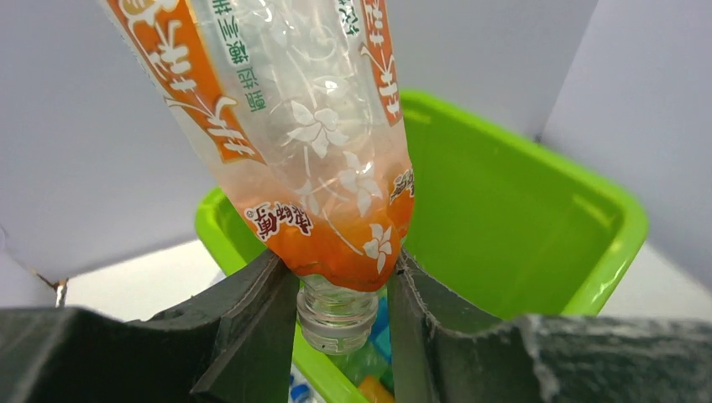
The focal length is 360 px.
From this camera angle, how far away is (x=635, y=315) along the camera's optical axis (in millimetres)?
624

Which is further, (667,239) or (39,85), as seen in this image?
(667,239)

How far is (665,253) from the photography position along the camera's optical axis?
0.744 metres

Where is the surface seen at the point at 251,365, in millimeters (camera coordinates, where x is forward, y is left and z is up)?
(79, 22, -35)

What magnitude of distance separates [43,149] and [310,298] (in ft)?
2.052

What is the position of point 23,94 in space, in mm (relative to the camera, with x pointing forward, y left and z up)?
(483, 445, 151)

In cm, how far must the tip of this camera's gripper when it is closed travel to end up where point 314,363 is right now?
12.1

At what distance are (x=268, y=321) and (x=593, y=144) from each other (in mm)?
955

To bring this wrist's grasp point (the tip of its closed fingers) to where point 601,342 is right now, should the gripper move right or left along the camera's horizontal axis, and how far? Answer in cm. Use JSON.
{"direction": "right", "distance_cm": 2.7}

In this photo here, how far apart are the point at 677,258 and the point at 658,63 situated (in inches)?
15.11

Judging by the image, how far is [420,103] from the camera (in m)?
0.426

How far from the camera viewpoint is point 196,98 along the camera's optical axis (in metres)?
0.084

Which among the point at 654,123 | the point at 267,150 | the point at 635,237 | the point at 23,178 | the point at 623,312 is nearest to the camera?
the point at 267,150

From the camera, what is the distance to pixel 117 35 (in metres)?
0.477

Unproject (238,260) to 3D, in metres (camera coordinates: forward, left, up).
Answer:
(0.288, 0.092, -0.043)

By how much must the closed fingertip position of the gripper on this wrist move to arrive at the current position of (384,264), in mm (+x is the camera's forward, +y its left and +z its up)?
(-46, -14, 0)

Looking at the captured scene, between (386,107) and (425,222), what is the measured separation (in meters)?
0.441

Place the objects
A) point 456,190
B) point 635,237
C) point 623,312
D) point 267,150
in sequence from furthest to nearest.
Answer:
point 623,312 > point 456,190 > point 635,237 > point 267,150

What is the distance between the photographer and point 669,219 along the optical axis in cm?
71.9

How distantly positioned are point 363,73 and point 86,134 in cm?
61.8

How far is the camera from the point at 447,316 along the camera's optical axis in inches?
2.89

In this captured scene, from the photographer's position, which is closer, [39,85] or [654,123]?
[39,85]

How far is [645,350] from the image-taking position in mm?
31

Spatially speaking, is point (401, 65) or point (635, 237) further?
point (401, 65)

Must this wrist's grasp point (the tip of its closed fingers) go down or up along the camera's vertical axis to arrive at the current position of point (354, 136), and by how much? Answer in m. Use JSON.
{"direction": "up", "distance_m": 0.034}

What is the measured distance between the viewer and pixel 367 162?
0.307ft

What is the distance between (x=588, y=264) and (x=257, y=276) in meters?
0.339
